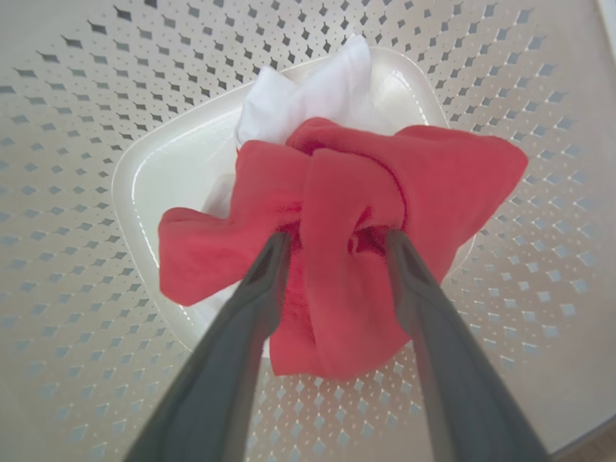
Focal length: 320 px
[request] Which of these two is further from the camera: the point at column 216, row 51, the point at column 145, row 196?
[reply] The point at column 145, row 196
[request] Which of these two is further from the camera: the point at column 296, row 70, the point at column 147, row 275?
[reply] The point at column 147, row 275
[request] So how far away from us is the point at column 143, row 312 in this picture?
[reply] Approximately 23.7 cm
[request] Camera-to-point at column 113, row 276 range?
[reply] Approximately 22.8 cm
